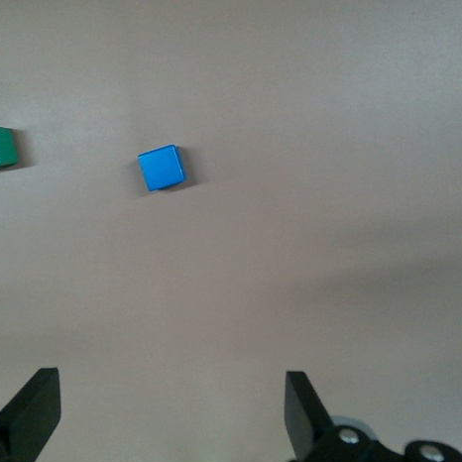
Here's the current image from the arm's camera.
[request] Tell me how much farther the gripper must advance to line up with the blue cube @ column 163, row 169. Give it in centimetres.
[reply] Approx. 35.0 centimetres.
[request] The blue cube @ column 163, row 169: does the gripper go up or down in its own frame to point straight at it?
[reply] The gripper should go up.
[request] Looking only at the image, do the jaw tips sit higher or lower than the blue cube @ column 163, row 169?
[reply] In the image, the jaw tips appear lower than the blue cube @ column 163, row 169.
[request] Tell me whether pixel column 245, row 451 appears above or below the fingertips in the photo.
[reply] Pixel column 245, row 451 appears below the fingertips in the photo.
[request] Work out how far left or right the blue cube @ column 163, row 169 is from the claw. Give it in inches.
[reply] About 1.4 inches left, I think.
